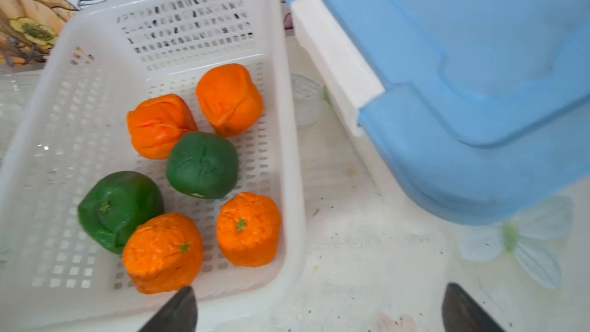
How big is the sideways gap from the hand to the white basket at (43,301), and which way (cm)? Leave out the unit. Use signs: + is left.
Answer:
22.5
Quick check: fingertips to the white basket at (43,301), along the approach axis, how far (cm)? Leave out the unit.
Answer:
9.2
